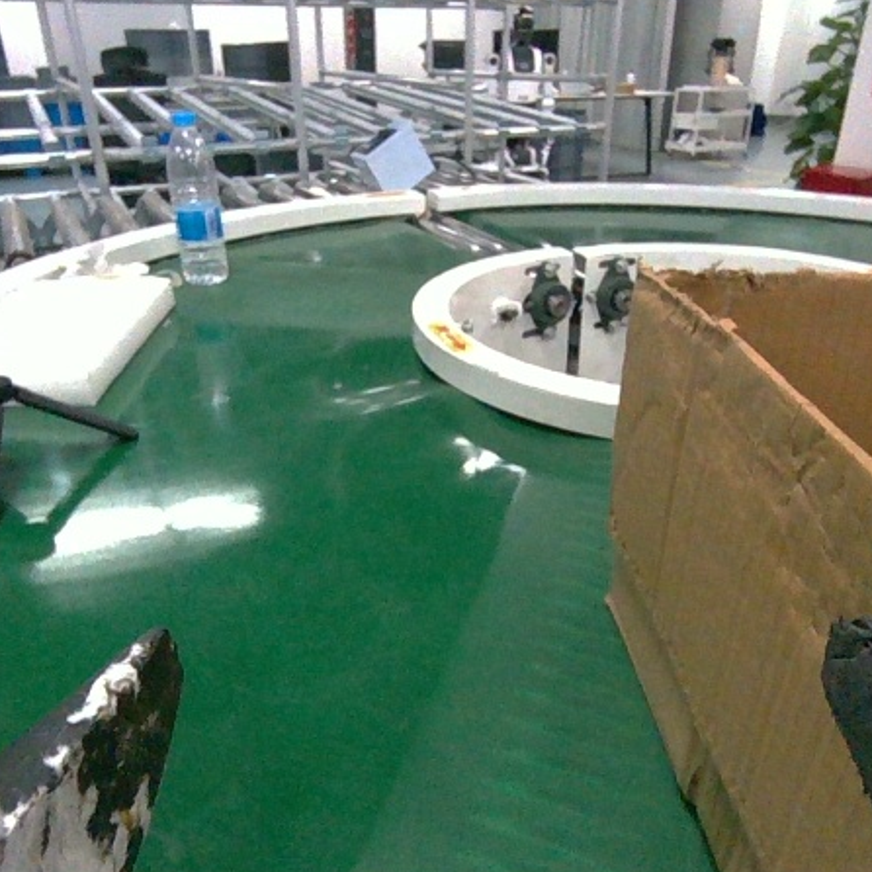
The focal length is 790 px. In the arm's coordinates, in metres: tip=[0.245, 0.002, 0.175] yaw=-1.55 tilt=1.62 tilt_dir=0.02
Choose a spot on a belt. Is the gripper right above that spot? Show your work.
Belt: pixel (307, 575)
Where the gripper would land: below the picture
Offset right in the picture ≈ -0.099 m
Offset up in the picture ≈ 0.343 m
Picture right, in the arm's axes = (cos(yaw), sin(yaw)) = (cos(-1.55), sin(-1.55)) = (0.021, -1.000)
Picture up, in the arm's axes = (-sin(yaw), cos(yaw)) = (1.000, 0.021)
Move = offset right × picture right + offset up × picture up = -0.099 × (0.021, -1.000) + 0.343 × (1.000, 0.021) = (0.341, 0.106) m
Target = tip + move = (0.245, 0.002) + (0.341, 0.106) = (0.586, 0.108) m
Length of the move = √(0.341² + 0.106²) = 0.357 m
Lined up (within 0.02 m)? 0.357 ≥ 0.02, so no
